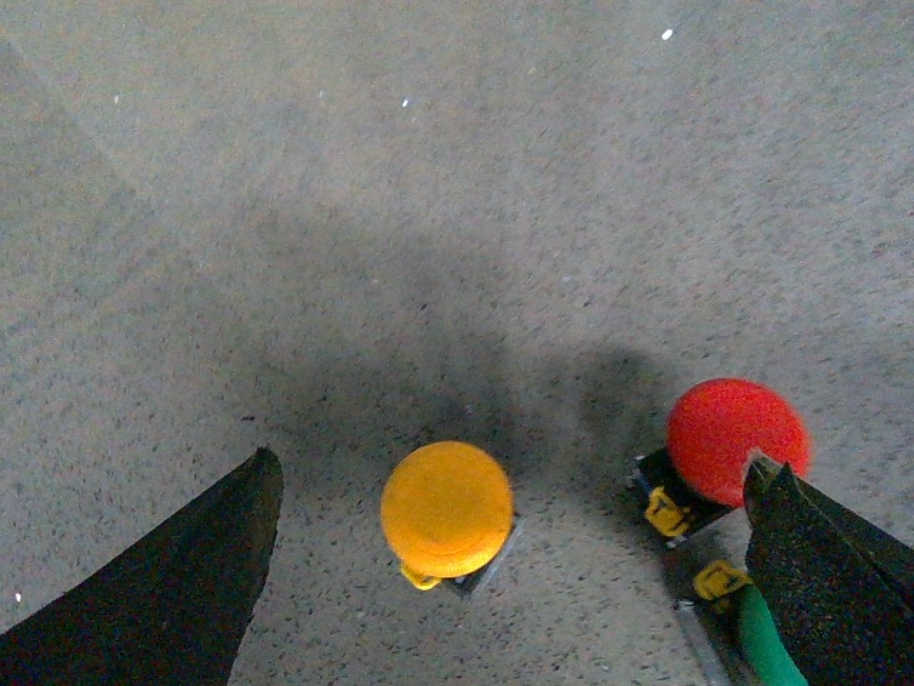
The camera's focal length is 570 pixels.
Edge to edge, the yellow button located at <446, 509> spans 3.6 centimeters.
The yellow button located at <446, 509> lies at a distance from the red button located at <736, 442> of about 8.7 centimeters.
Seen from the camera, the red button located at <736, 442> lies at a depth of 16.5 centimeters.
